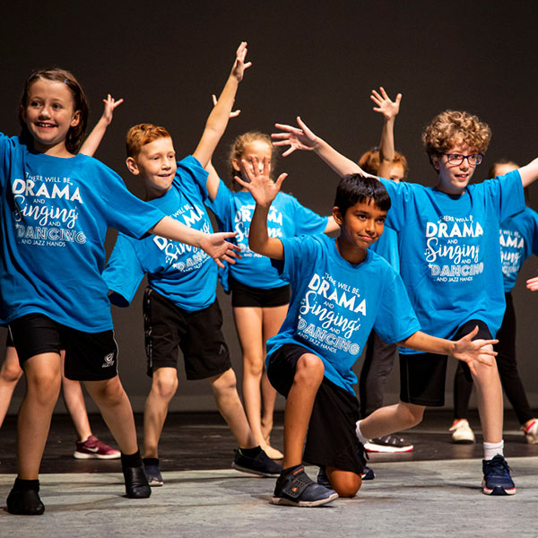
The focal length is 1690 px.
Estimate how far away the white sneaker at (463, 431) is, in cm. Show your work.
Edge pixels: (449, 431), (473, 431)
Real size parallel to the image plane ~ 12.6 cm
Size in the image = 473 - 449 = 24 px
Depth = focal length * real size / size in the image = 1690 * 12.6 / 24 = 887.2 cm
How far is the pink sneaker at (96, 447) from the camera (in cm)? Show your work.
Edge pixels: (73, 452), (120, 453)
Real size parallel to the image plane ~ 22.3 cm
Size in the image = sqrt((120 - 73)**2 + (453 - 452)**2) = 47 px
Depth = focal length * real size / size in the image = 1690 * 22.3 / 47 = 801.9 cm
